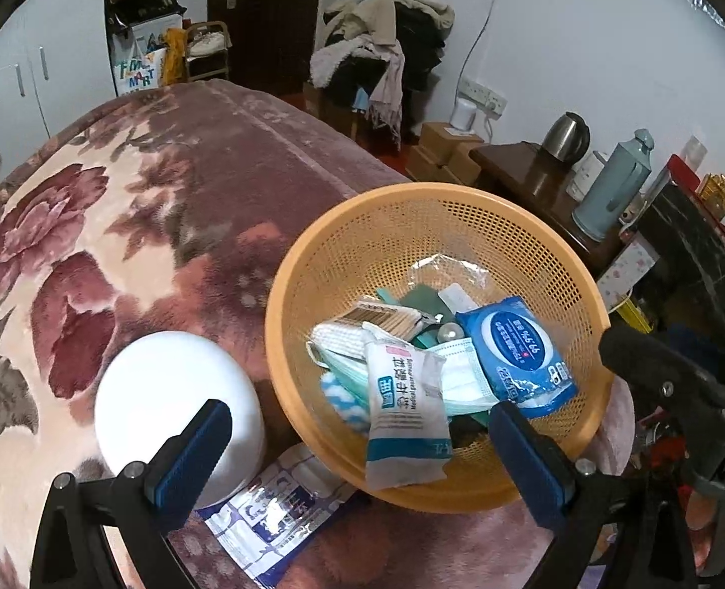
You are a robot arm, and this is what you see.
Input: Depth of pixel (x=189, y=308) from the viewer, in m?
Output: Depth: 0.30 m.
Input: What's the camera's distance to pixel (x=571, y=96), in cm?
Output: The camera is 85 cm from pixel (x=571, y=96).
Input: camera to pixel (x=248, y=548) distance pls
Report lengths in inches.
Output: That's 7 in.
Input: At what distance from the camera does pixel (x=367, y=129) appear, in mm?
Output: 1435 mm from the camera.
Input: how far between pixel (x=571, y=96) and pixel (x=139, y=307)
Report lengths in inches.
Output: Estimated: 59 in.
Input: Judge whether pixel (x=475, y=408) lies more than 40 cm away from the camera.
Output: No
